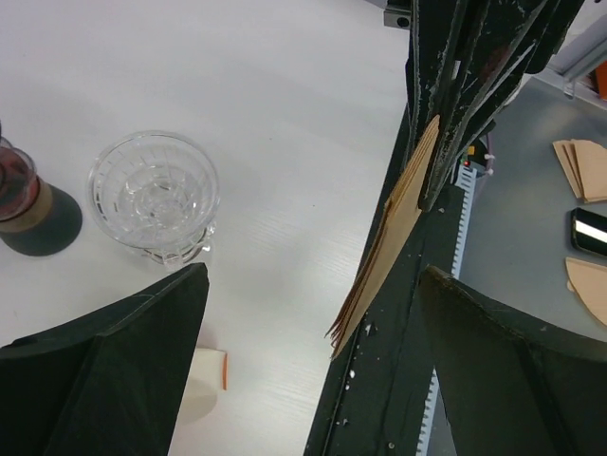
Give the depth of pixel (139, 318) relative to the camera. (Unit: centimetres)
9.3
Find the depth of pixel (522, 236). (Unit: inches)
24.7
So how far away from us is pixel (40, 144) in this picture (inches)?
19.7
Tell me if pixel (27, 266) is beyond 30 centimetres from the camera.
Yes.
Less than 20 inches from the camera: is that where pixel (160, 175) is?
Yes.
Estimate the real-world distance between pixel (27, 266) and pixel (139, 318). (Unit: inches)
18.5
